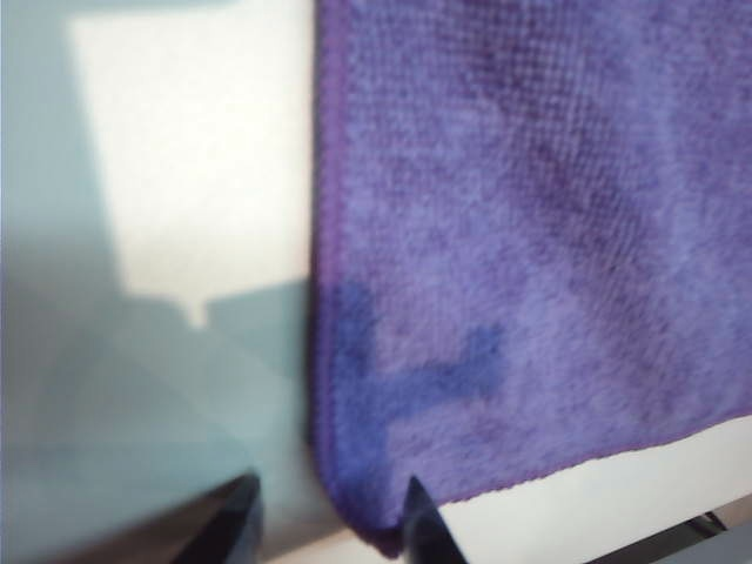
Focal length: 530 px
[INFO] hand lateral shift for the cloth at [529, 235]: Right: 3.6 cm.
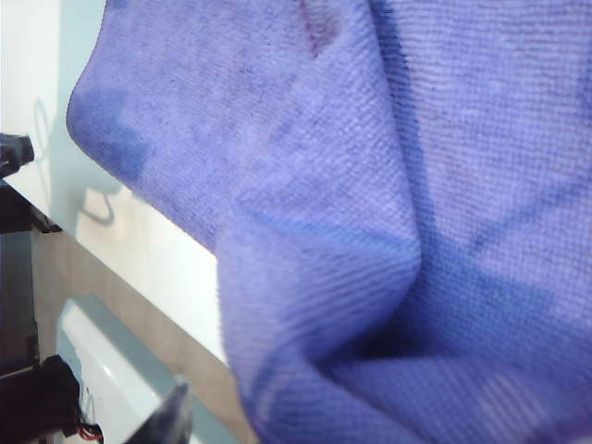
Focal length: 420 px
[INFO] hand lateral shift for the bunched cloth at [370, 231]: Right: 2.7 cm.
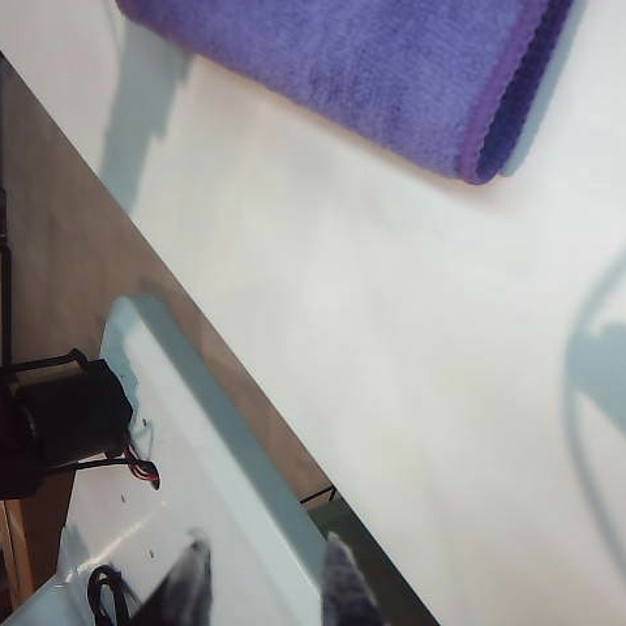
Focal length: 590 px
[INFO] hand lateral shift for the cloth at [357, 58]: Right: 1.6 cm.
